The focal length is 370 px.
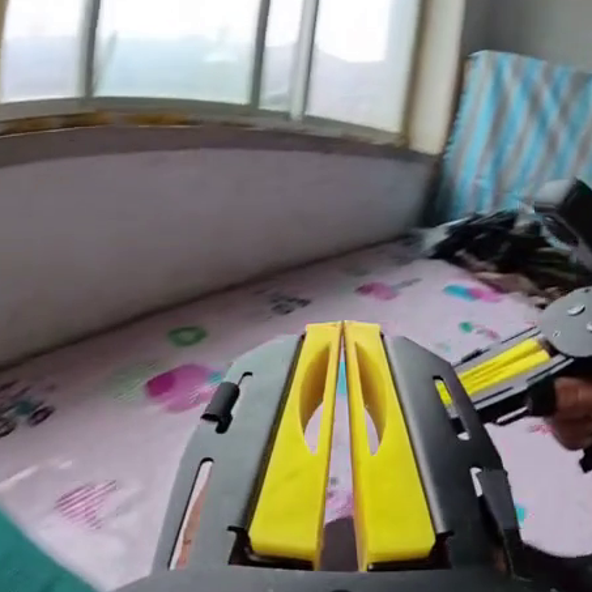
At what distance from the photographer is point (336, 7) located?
1402 millimetres

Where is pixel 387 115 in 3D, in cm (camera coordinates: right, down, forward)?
(48.0, -100.2, 186.9)

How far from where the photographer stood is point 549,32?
5.272 feet

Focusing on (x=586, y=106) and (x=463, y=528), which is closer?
(x=463, y=528)

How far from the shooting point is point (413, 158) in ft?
5.497

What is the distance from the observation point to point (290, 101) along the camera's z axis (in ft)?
4.806

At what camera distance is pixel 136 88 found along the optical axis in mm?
1040

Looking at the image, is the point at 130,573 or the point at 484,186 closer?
the point at 130,573

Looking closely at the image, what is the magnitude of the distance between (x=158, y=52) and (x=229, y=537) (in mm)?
1368

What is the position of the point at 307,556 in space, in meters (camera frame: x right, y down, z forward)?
(0.001, 0.048, 0.057)

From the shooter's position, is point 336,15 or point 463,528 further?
point 336,15

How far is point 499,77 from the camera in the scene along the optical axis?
59.27 inches

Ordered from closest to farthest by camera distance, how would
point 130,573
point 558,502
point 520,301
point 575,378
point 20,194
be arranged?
point 575,378, point 130,573, point 558,502, point 20,194, point 520,301

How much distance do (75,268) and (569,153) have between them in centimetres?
195.9

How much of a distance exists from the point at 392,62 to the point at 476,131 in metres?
0.594

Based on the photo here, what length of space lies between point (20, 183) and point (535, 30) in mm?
2683

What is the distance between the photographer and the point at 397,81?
1808mm

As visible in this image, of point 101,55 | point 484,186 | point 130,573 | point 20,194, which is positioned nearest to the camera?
point 130,573

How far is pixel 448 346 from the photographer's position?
883 mm

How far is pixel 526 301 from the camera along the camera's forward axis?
1.210 metres

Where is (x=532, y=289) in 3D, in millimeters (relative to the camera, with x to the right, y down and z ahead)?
(883, -42, 1205)

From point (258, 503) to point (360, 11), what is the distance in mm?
2047

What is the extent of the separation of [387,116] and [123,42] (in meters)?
1.401
